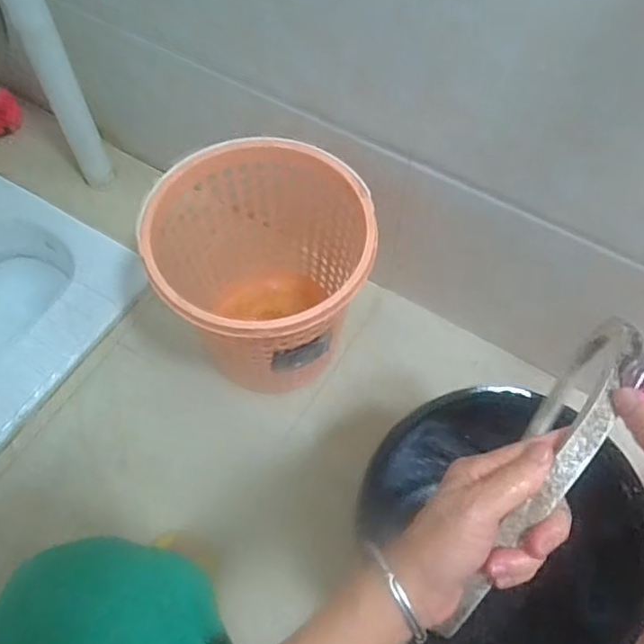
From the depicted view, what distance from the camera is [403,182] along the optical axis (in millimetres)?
756

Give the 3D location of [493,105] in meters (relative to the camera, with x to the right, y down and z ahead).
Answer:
(0.170, -0.214, 0.595)

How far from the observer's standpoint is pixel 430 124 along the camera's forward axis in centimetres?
65.9

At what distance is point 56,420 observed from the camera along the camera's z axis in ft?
2.85

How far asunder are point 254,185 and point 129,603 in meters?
0.58

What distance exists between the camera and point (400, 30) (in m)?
0.59

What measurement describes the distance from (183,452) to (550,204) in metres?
0.57

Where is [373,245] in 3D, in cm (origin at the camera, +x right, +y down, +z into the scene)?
(5.8, -8.6, 67.1)

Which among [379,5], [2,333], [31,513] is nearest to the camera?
[379,5]

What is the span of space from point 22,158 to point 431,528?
3.475 feet

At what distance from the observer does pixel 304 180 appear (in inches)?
29.39

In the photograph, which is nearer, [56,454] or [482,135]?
[482,135]

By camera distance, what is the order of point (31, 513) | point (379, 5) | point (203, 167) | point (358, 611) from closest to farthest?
point (358, 611) < point (379, 5) < point (203, 167) < point (31, 513)

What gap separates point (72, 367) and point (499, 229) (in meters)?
0.64

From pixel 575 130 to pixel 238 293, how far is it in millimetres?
519

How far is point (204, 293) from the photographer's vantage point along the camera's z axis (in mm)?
859

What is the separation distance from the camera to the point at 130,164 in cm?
106.5

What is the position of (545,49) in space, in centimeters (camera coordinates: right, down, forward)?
(19.7, -23.9, 52.8)

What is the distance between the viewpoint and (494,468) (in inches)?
12.87

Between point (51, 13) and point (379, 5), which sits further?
point (51, 13)

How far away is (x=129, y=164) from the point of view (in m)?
1.06

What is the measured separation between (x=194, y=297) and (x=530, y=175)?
471 millimetres

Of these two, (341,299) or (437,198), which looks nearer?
(341,299)
